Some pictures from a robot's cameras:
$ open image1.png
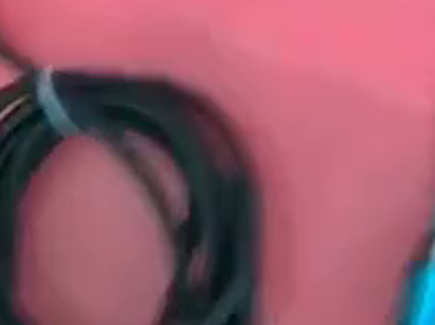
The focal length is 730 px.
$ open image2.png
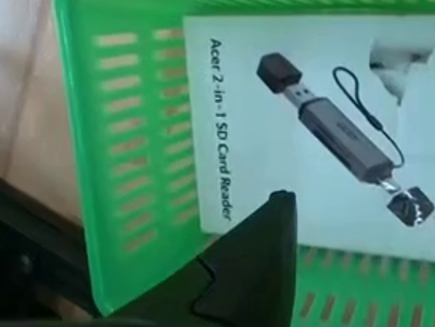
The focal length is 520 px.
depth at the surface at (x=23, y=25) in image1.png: 200 millimetres
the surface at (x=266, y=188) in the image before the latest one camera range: 177 millimetres
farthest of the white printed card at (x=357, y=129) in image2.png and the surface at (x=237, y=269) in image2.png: The white printed card at (x=357, y=129) in image2.png
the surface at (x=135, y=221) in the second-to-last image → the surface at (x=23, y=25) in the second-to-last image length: 60 millimetres
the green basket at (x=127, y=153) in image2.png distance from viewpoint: 178 millimetres
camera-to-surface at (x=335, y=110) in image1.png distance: 174 millimetres
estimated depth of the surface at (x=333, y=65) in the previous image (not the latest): 175 millimetres
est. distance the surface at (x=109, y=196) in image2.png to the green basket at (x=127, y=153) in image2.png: 15 millimetres
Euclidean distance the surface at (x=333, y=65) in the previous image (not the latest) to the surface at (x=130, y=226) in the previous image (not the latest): 64 millimetres
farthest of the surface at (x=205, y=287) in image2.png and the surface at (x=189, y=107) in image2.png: The surface at (x=189, y=107) in image2.png
